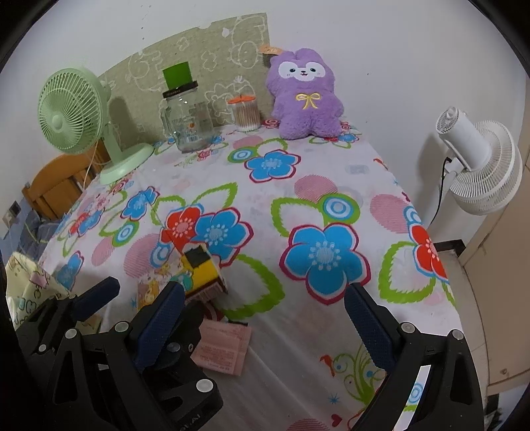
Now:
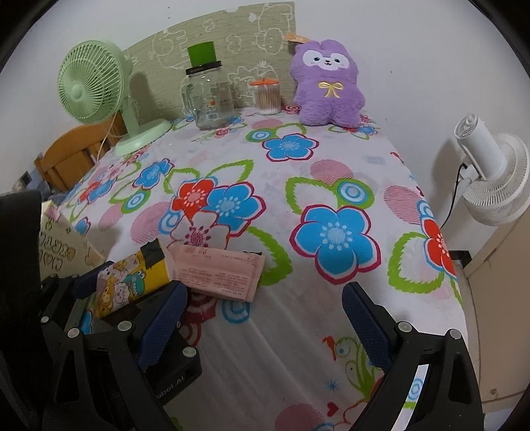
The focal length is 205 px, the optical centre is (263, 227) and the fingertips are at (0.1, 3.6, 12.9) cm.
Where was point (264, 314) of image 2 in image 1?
[261, 340]
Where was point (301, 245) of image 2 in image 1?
[291, 269]
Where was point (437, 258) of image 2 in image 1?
[427, 263]
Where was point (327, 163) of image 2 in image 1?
[310, 180]
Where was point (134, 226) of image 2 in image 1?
[126, 260]
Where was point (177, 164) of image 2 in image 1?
[162, 192]
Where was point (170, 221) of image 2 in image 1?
[161, 253]
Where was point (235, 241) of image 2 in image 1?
[226, 270]
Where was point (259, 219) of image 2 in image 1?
[248, 246]
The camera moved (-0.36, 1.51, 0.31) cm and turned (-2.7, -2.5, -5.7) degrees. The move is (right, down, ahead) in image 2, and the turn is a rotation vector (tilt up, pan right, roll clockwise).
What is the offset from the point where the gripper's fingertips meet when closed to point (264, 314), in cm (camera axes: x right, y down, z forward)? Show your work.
Same point in image 1: (261, 340)
Lens distortion: too large to triangulate
Depth by eye: about 13.4 cm
Right of the camera: about 0.1 cm
Down from the camera: about 6.1 cm
Offset = (right, down, depth) - fingertips = (0.1, 6.1, 13.4) - (0.1, 3.6, 12.9) = (0.0, 2.5, 0.5) cm
Would the fingertips close on that exact spot? no
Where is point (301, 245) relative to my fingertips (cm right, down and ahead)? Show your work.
Same point in image 1: (291, 269)
Lens distortion: small
With the camera's turn undone = (291, 269) rotated by (2.7, 2.5, 5.7) degrees = (296, 262)
Shift in y = 262 - 245 = 17 px
Pixels from centre = 262 - 227 = 35 px
Depth = (focal length * move down - pixels from centre * move ahead) / shift = (205 * 1.51 - 35 * 0.31) / 17 = (309.55 - 10.85) / 17 = 298.7 / 17 = 17.6 cm
Right of the camera = (x - centre x) * depth / focal length = (301 - 263) * 17.6 / 205 = 3.3 cm
Down from the camera = (y - centre y) * depth / focal length = (245 - 227) * 17.6 / 205 = 1.5 cm
Offset = (right, down, depth) - fingertips = (3.3, 1.5, 17.6) - (0.1, 3.6, 12.9) = (3.2, -2.1, 4.7) cm
Would the fingertips close on that exact spot? no
